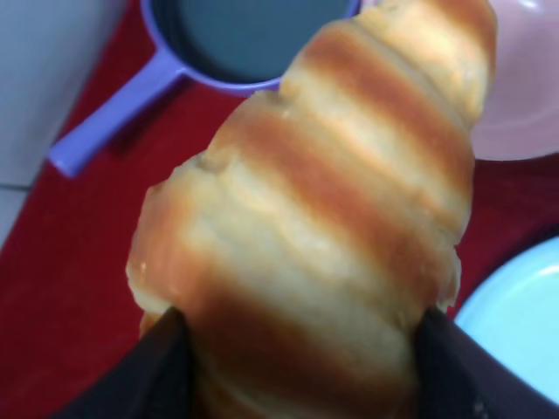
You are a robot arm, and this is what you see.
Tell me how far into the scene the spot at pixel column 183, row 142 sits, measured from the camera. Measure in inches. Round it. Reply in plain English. Measured from the camera, the spot at pixel column 183, row 142 is 15 in away.
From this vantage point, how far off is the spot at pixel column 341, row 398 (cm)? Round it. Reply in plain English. The spot at pixel column 341, row 398 sits 10 cm from the camera.
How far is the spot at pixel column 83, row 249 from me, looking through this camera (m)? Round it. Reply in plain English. The distance from the camera to the spot at pixel column 83, row 249 is 0.39 m.
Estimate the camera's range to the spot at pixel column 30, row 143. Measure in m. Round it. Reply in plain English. The spot at pixel column 30, row 143 sits 0.40 m from the camera.
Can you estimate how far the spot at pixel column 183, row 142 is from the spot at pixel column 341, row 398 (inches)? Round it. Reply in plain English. From the spot at pixel column 341, row 398 to the spot at pixel column 183, row 142 it is 12 in.
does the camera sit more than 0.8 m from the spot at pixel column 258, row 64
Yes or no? no
